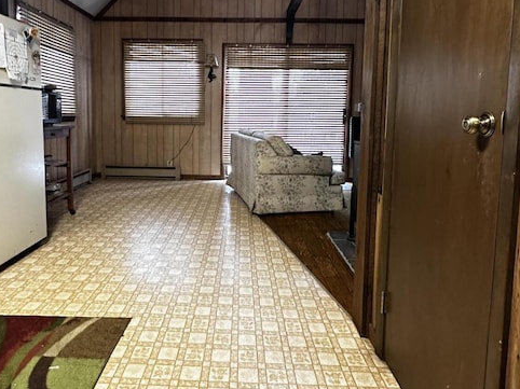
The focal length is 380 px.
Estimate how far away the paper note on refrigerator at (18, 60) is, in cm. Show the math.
Edges: (16, 30), (18, 83)
Actual span ≈ 34.2 cm
Span in the image = sqrt((18 - 16)^2 + (83 - 30)^2) = 53 px
Depth = focal length * actual span / span in the image = 380 * 34.2 / 53 = 245.2 cm
